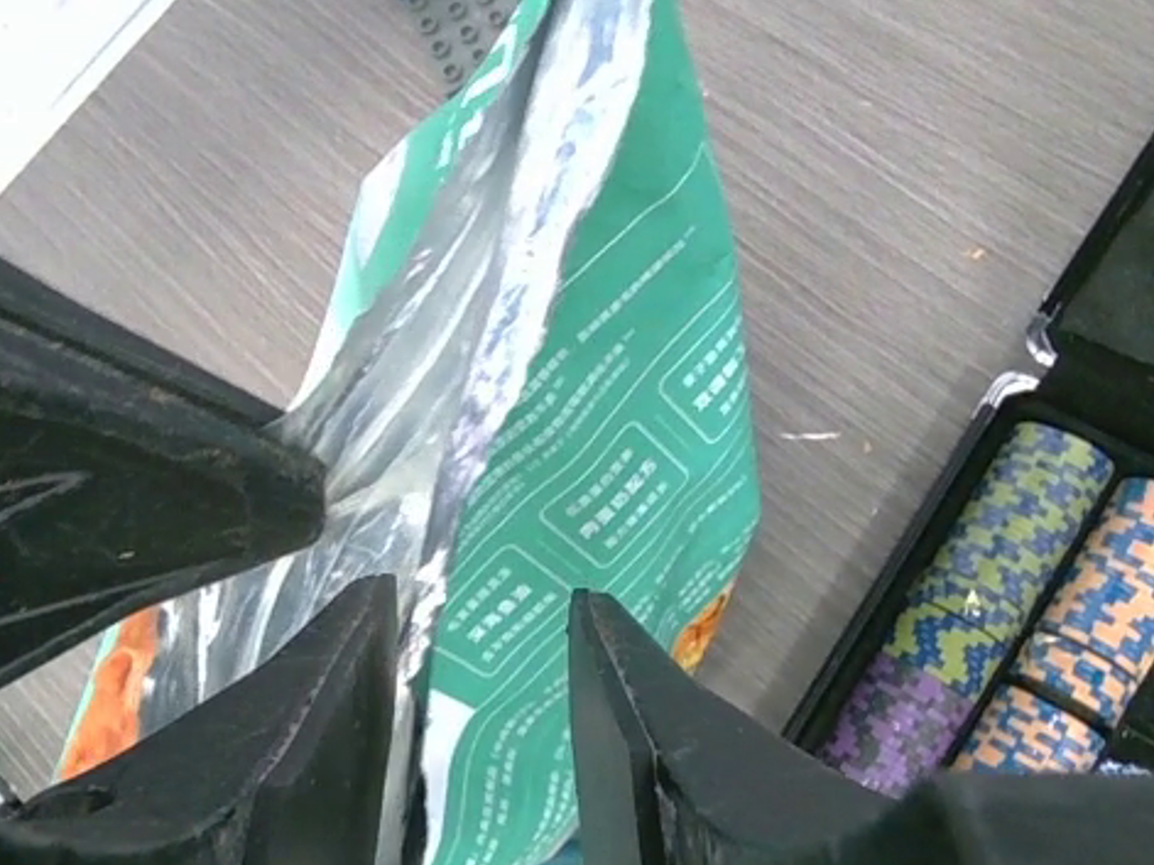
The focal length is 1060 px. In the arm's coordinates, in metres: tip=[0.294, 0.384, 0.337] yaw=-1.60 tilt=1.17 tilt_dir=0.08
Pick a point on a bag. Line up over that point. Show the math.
Bag: pixel (483, 417)
Spot straight below the gripper: (471, 608)
Error right in the picture ≈ 0.007 m
Error up in the picture ≈ 0.019 m
Picture right, in the arm's axes = (cos(yaw), sin(yaw)) = (cos(-1.60), sin(-1.60)) = (-0.029, -1.000)
Picture up, in the arm's axes = (-sin(yaw), cos(yaw)) = (1.000, -0.029)
Move = error right × picture right + error up × picture up = 0.007 × (-0.029, -1.000) + 0.019 × (1.000, -0.029) = (0.019, -0.008) m
New position = tip + move = (0.294, 0.384) + (0.019, -0.008) = (0.313, 0.376) m
Length of the move = √(0.019² + (-0.008)²) = 0.021 m
Already lined up (within 0.02 m)? 0.021 ≥ 0.02, so no
